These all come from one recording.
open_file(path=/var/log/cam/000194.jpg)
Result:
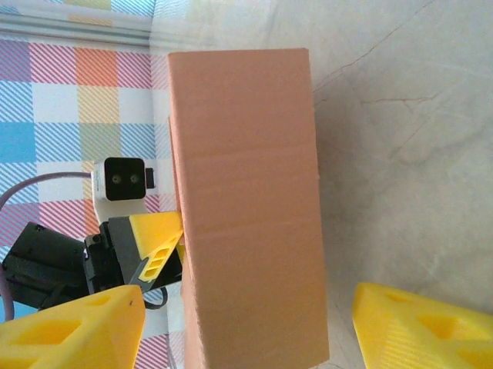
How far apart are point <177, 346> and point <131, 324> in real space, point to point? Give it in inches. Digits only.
23.0
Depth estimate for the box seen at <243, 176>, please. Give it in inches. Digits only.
3.1
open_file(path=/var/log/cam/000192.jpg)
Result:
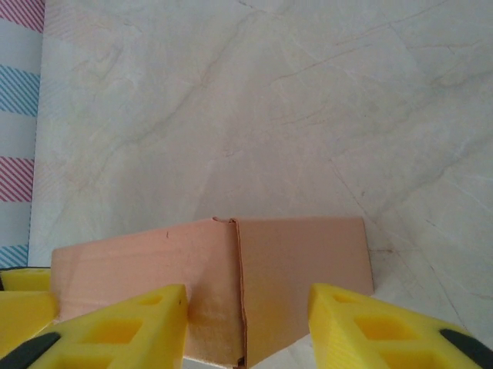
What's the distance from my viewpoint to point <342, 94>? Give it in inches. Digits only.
6.8
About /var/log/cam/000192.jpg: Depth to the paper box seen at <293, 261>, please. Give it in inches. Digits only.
4.1
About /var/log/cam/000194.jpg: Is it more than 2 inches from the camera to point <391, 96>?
Yes.
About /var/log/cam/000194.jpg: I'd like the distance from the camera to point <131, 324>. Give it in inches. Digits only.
3.4
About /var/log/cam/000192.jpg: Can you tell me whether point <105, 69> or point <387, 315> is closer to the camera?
point <387, 315>
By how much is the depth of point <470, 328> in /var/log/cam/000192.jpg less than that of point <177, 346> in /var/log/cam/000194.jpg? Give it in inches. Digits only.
18.2
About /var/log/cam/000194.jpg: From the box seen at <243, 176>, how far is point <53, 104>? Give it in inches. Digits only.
29.4
